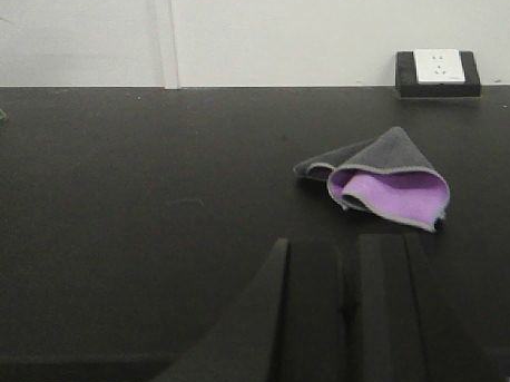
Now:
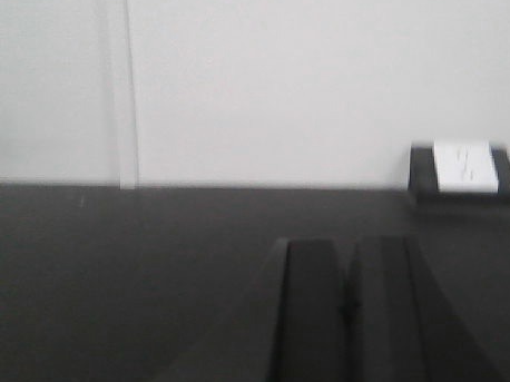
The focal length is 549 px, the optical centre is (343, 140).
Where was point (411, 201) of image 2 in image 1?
[396, 93]
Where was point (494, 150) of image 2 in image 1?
[463, 53]
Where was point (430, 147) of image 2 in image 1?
[411, 51]
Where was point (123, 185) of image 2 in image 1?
[167, 88]
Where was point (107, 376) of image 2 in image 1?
[189, 182]
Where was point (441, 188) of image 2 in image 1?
[419, 82]
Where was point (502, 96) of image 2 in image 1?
[470, 7]
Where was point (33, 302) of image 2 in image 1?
[126, 151]
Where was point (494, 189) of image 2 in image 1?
[462, 82]
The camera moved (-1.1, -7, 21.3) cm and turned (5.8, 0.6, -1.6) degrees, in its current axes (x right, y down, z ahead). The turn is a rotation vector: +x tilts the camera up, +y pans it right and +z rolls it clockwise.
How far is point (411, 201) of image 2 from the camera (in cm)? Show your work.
Same point in image 1: (396, 93)
Lens distortion: small
With the camera's turn undone = (396, 93) rotated by (-5.8, -0.6, 1.6) degrees = (391, 150)
Parallax in y = 150 − 201 = -51 px
Pixels from centre = 150 − 140 = 10 px
Depth = (focal length × move down − pixels from centre × move ahead) / parallax = (549 × (-7) − 10 × 21.3) / (-51) = (-3843 − 213) / (-51) = -4056 / (-51) = 79.5 cm
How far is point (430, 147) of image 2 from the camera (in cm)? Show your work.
Same point in image 1: (411, 51)
Lens distortion: small
With the camera's turn undone = (411, 51) rotated by (-5.8, -0.6, 1.6) degrees = (406, 109)
Parallax in y = 109 − 147 = -38 px
Pixels from centre = 109 − 140 = -31 px
Depth = (focal length × move down − pixels from centre × move ahead) / parallax = (549 × (-7) − (-31) × 21.3) / (-38) = (-3843 − (-660.3)) / (-38) = -3182.7 / (-38) = 83.8 cm
